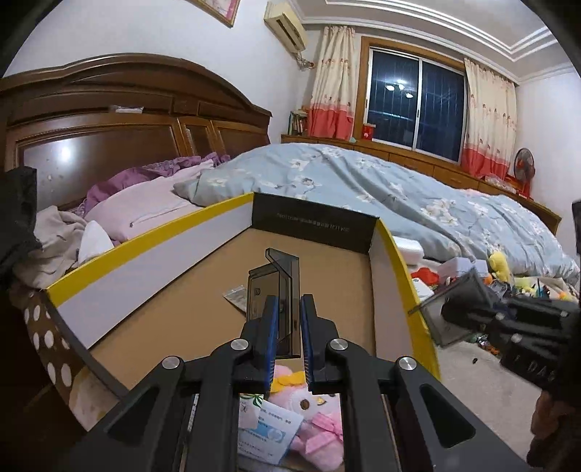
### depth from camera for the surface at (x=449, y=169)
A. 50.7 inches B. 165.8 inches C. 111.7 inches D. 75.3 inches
D

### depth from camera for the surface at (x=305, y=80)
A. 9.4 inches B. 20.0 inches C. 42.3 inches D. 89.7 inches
D

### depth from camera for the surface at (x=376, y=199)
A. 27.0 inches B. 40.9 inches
A

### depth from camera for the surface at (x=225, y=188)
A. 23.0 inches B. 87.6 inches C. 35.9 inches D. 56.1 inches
A

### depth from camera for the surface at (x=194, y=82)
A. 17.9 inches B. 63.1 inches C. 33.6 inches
C

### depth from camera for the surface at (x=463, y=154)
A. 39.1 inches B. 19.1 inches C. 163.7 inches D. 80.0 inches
D

